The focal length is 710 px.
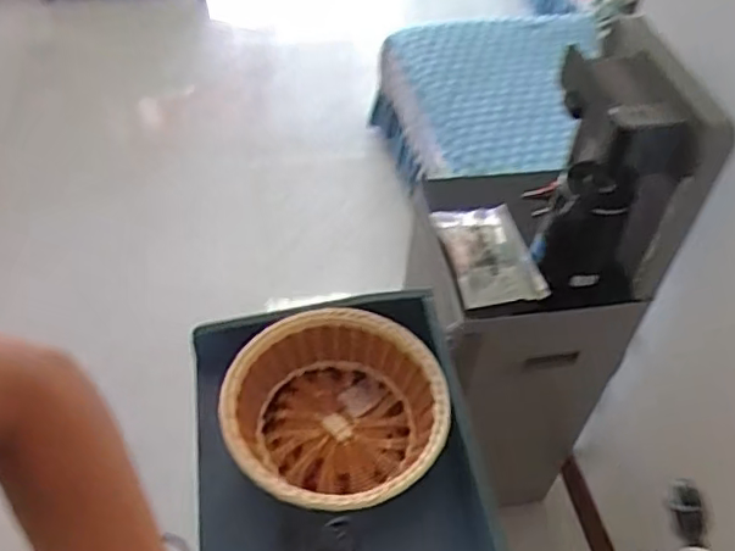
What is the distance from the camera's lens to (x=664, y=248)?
1.049 meters

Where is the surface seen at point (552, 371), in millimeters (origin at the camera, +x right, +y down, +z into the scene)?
(322, 167, 1220)

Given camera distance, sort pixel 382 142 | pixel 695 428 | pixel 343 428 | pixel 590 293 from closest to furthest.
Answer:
pixel 343 428 < pixel 590 293 < pixel 695 428 < pixel 382 142

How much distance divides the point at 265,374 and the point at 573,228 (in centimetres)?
51.0

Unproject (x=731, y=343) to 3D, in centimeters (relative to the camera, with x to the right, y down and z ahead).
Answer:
(61.0, 11.3, 116.0)

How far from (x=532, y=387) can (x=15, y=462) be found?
983 mm

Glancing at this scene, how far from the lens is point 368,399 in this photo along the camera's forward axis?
2.759ft

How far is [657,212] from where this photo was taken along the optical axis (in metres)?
1.006

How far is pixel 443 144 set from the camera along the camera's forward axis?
6.457ft

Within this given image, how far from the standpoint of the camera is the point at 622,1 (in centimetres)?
246.7

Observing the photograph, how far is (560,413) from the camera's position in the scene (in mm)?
1331

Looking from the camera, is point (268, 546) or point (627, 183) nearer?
point (268, 546)

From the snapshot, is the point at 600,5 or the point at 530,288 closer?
the point at 530,288

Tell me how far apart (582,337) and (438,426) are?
18.83 inches

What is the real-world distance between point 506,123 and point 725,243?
1027 millimetres

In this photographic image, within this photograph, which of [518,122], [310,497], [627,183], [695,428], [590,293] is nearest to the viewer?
[310,497]

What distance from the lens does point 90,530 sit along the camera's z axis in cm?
40.8

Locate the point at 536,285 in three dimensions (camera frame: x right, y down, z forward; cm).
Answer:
(26.3, 1.6, 108.7)

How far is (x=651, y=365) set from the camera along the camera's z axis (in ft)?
4.177

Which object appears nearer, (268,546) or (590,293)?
(268,546)

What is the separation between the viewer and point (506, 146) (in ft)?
6.358

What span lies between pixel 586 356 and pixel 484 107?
104.6 cm

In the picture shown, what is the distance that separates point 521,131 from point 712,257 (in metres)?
1.010
